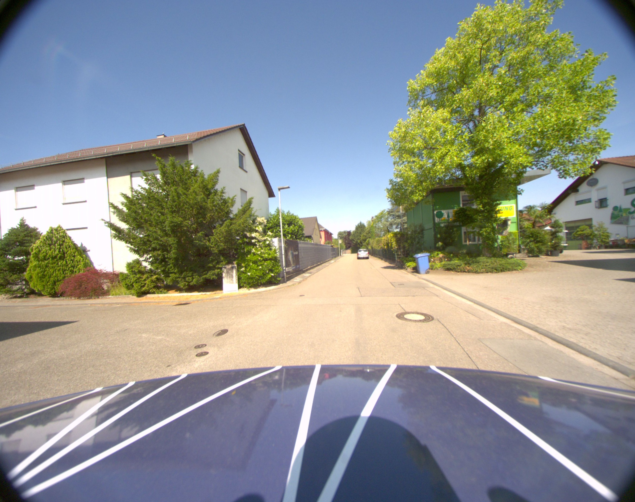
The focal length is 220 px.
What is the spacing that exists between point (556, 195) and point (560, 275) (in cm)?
3198

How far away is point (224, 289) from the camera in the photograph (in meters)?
9.42

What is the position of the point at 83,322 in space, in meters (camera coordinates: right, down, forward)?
(-6.99, 2.05, 6.64)

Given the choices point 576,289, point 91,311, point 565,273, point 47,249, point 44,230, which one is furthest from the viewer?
point 44,230

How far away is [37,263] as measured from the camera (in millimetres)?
10627

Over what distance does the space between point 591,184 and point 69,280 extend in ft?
155

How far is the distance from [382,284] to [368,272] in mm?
4414

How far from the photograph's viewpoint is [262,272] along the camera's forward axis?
32.6 feet

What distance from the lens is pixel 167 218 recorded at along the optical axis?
8.09 meters

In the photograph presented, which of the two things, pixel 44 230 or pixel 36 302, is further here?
pixel 44 230

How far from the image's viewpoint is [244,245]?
10.2 m

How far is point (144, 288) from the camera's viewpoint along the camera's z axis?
380 inches

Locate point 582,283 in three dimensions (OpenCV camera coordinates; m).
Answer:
(8.42, 0.96, 7.11)

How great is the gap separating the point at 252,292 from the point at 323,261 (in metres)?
17.6

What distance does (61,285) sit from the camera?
35.8 ft

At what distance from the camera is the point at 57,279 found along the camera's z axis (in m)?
10.9

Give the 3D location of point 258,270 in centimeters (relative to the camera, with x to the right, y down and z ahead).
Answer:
(-269, 74, 991)

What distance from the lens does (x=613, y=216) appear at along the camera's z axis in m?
24.1

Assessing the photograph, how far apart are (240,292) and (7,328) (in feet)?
21.6

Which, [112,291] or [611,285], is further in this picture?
[112,291]

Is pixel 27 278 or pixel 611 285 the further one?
pixel 27 278

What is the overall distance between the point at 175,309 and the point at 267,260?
3935 millimetres

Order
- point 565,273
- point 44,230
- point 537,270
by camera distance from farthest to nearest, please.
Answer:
1. point 44,230
2. point 537,270
3. point 565,273
